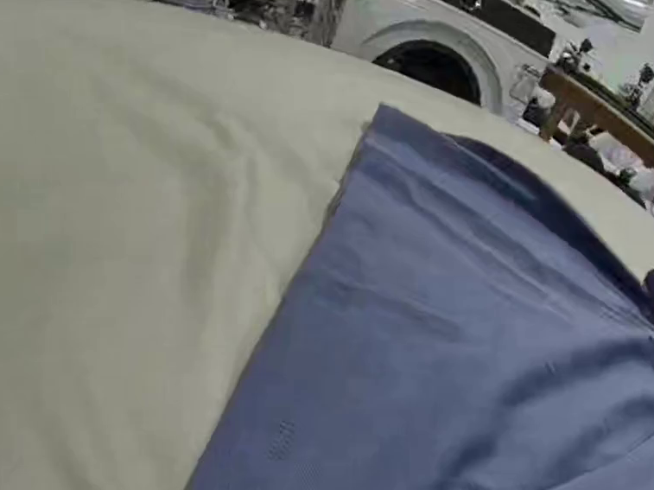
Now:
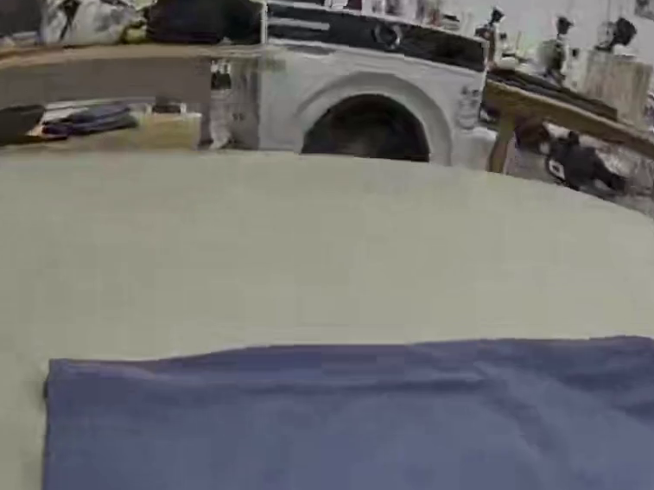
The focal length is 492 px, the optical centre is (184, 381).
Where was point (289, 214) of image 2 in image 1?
[348, 74]
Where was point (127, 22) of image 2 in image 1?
out of view
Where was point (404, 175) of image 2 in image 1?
[451, 101]
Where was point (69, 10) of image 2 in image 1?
out of view
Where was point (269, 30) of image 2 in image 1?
out of view
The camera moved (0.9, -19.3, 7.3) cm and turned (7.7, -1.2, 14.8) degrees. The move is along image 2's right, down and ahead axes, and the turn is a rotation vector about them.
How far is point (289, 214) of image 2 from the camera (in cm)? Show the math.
Match in image 1: (348, 74)
Lens distortion: too large to triangulate
Estimated depth ≈ 54.9 cm
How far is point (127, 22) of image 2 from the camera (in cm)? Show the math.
Match in image 1: out of view, so can't triangulate
Estimated depth ≈ 92.5 cm
